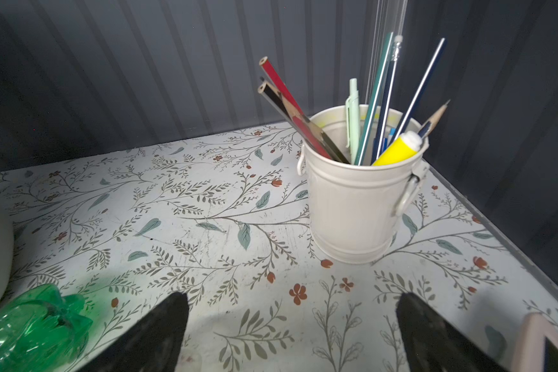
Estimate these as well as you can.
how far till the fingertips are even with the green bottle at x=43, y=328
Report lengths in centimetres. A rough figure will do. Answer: roughly 4 centimetres
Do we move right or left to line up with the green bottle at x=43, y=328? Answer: left
